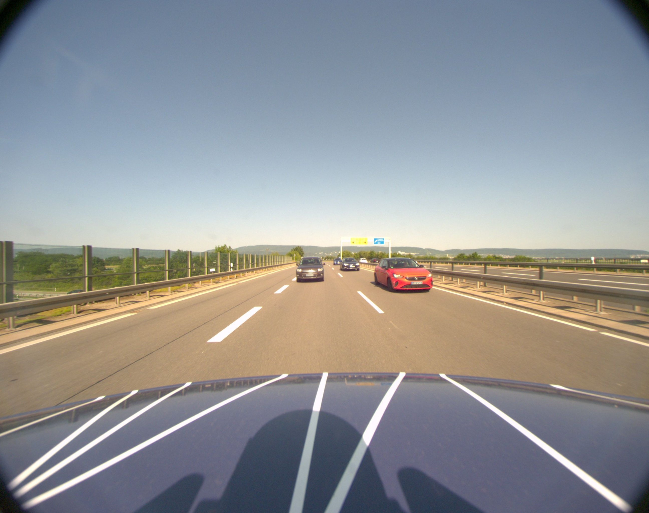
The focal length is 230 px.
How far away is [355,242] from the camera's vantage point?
233 feet

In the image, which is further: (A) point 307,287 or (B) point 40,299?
(A) point 307,287

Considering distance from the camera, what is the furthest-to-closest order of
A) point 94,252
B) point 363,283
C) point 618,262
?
point 618,262 → point 363,283 → point 94,252

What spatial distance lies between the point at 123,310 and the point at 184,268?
231 inches

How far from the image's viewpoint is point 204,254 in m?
15.8

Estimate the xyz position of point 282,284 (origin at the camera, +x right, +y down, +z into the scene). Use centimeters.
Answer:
(-277, 164, 1466)

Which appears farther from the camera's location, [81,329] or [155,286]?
[155,286]

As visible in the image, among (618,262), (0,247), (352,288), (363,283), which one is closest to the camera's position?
(0,247)

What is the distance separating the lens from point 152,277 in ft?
36.1

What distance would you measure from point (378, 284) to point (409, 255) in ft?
147

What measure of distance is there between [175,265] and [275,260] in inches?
1061

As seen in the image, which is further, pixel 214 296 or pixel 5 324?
pixel 214 296

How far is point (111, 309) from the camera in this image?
7.70m

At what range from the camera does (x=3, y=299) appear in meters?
5.79

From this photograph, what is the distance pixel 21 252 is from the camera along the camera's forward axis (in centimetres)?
621

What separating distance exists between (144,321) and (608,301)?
11.3 m

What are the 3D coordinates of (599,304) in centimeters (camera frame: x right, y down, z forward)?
(577, 97, 481)

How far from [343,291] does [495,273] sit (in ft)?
56.0

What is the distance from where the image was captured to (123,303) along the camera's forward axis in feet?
28.3

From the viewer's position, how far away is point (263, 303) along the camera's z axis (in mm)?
8791

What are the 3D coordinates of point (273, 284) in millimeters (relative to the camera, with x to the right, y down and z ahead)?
(-3491, 1674, 15163)

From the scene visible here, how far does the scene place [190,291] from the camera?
38.7 feet

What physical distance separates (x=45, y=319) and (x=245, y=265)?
57.2 ft
